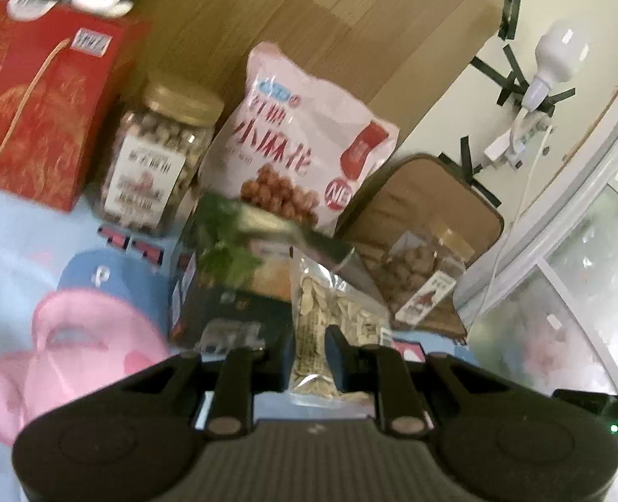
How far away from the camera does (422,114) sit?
40.4cm

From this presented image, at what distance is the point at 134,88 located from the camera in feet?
0.937

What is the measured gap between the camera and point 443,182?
47.7 centimetres

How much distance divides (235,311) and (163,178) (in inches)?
5.75

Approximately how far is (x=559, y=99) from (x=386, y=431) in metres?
0.675

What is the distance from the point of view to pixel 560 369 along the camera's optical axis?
441mm

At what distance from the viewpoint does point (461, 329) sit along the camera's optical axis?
0.595 meters

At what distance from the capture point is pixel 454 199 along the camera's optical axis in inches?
19.86

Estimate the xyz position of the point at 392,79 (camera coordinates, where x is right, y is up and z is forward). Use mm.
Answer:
(110, 230, 359)

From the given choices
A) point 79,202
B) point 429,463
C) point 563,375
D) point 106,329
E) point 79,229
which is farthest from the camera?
point 563,375

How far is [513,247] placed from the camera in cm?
60.8

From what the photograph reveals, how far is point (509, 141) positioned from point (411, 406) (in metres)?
0.521

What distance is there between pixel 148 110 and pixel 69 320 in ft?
0.612

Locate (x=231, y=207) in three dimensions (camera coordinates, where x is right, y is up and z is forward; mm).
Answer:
(-73, 41, 284)

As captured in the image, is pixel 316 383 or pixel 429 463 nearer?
pixel 429 463

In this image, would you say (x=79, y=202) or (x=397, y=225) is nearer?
(x=79, y=202)

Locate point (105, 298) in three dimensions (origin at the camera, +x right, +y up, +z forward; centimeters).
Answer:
(-16.9, -3.8, 21.4)

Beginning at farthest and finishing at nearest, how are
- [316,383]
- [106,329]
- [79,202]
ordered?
[79,202] → [106,329] → [316,383]

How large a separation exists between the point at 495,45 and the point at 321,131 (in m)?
0.327

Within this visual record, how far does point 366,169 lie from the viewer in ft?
1.336

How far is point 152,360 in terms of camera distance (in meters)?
0.204

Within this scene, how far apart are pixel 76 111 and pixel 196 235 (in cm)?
15.8

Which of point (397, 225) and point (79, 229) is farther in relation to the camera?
point (397, 225)
